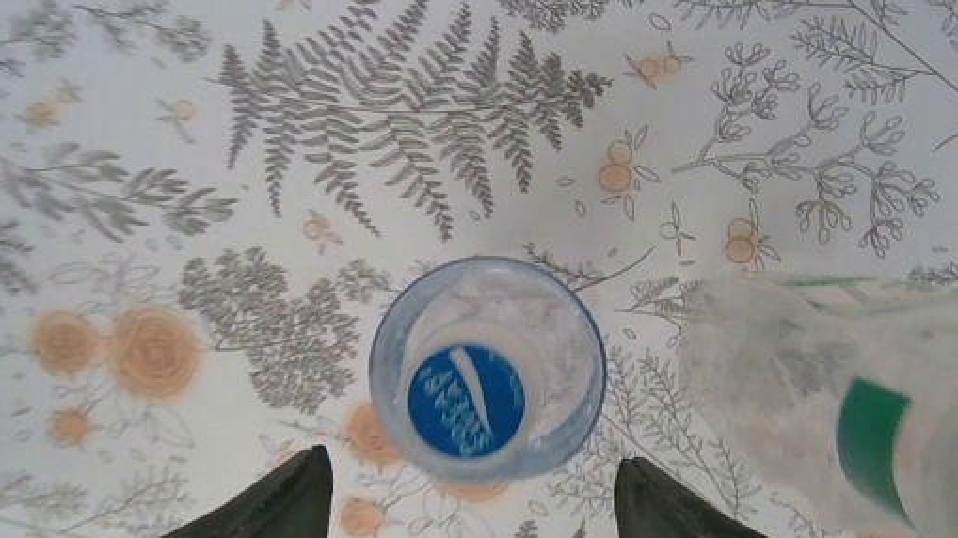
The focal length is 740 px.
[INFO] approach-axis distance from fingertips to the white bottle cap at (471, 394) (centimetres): 1.4
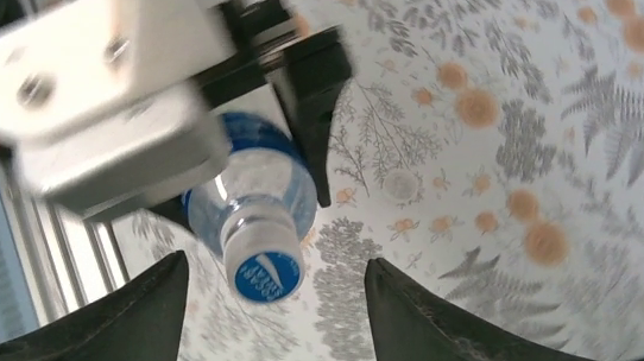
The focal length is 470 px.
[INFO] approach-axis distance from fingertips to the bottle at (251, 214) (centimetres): 3.5
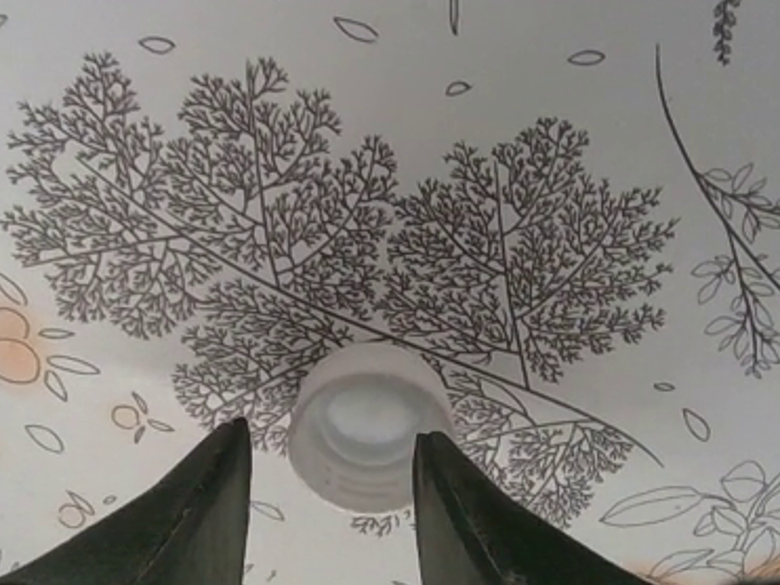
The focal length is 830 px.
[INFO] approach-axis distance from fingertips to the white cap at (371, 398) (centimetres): 1.1
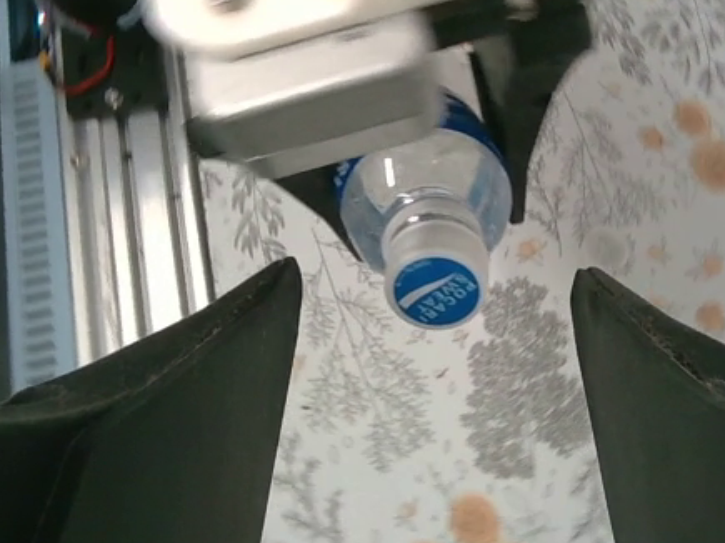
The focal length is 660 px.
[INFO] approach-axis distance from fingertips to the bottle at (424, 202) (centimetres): 4.7
